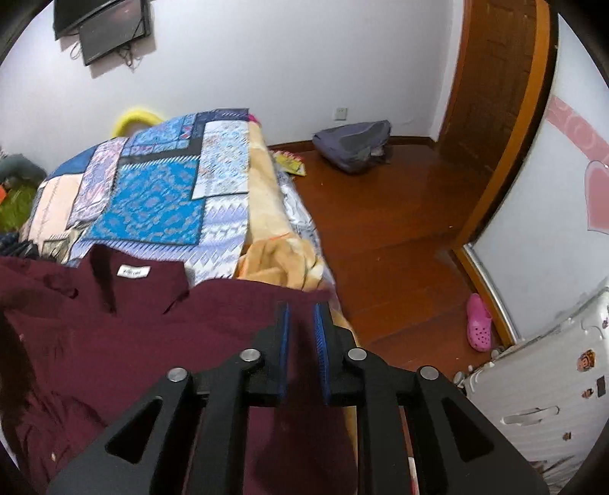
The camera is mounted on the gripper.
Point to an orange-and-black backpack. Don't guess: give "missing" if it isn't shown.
missing

Give me the direct distance from the spot at column 381, row 87 to the pink shoe located at column 479, row 322. Don't guess: give "missing" if it isn't shown.
approx. 1448 mm

the spot at column 149, row 215 or the spot at column 467, row 155 nearer to camera
the spot at column 149, row 215

Find a grey backpack. Give the pixel, then the depth in mm. Don't guess: give "missing" if it isn't shown.
column 354, row 147, 1171 mm

Any idea how far the spot at column 254, row 84 is from the spot at column 385, row 331?
approx. 1350 mm

